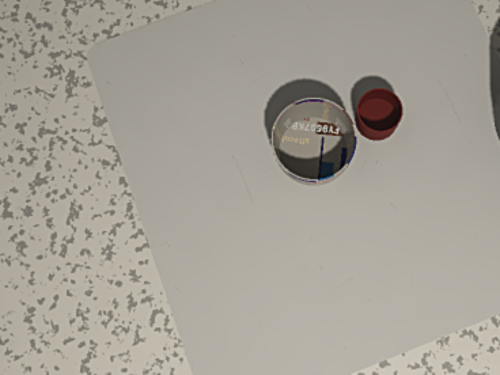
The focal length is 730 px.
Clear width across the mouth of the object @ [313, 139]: 6.4 cm
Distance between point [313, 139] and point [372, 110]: 5.5 cm
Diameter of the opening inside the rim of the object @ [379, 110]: 3.4 cm
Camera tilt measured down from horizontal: 80 deg
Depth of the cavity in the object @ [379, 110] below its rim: 2.5 cm
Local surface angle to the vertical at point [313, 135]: 90 deg
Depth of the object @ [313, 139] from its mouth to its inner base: 4.4 cm
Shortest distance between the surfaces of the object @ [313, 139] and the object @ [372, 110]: 0.8 cm
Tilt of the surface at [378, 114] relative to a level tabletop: 0 deg
